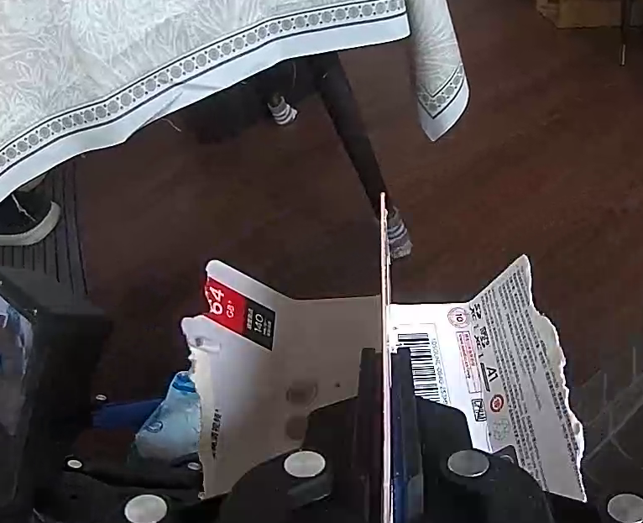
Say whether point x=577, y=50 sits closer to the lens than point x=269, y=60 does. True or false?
false
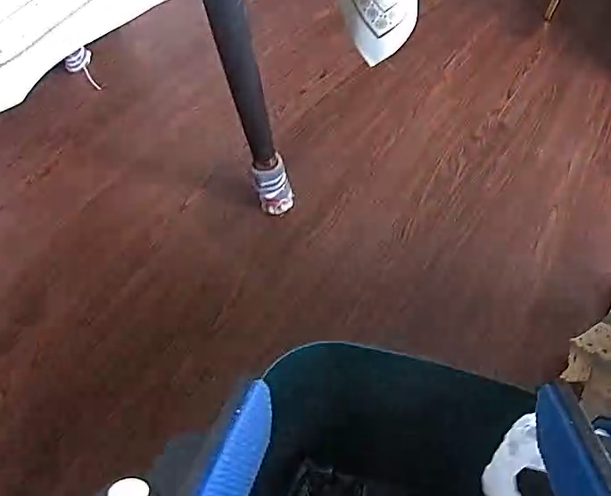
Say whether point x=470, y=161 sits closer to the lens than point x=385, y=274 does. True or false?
false
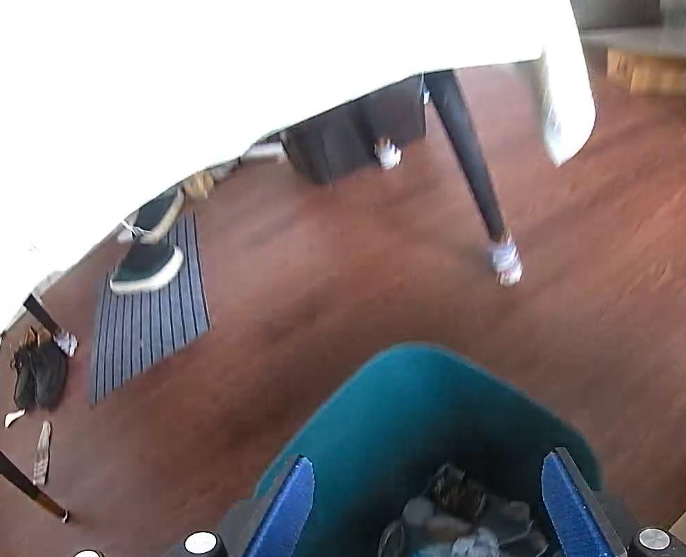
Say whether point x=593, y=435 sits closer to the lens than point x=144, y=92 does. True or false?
false
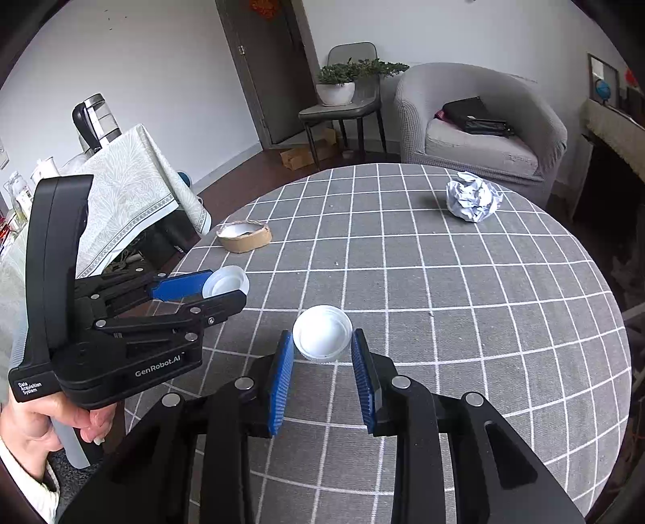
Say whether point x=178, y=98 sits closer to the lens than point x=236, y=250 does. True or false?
false
